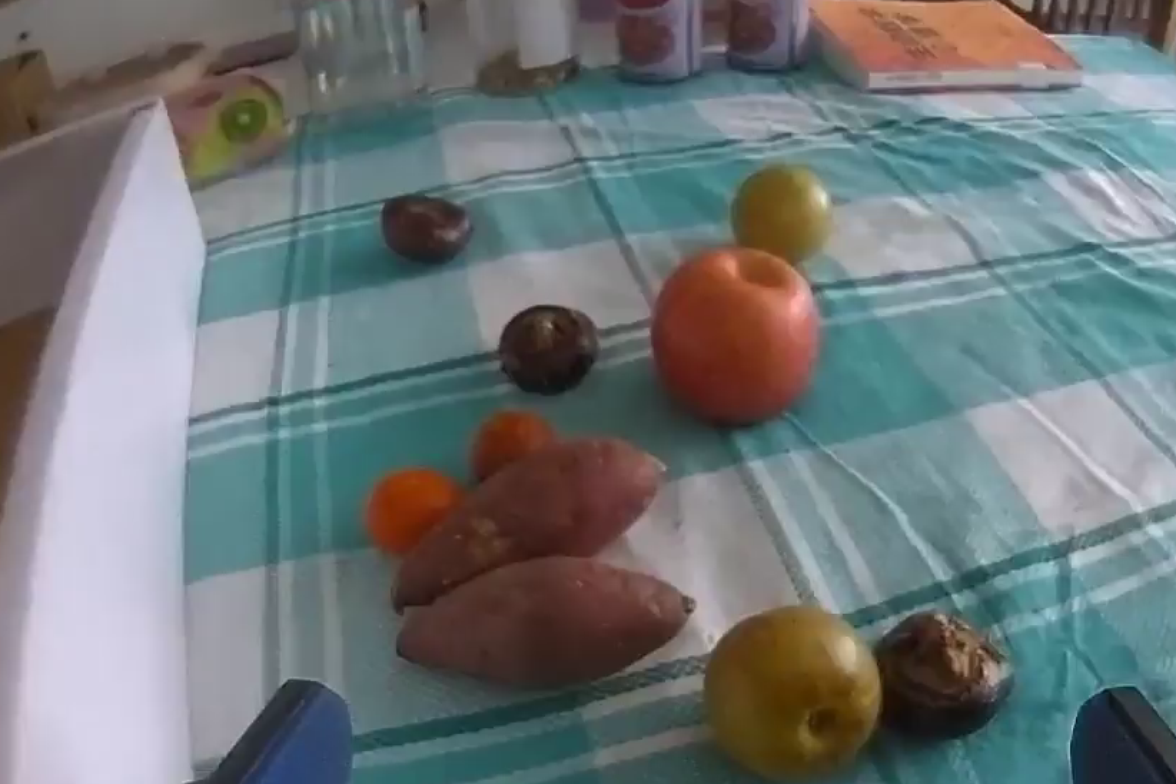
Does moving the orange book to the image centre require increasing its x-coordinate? No.
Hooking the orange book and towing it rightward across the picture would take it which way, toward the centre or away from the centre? Away from the centre.
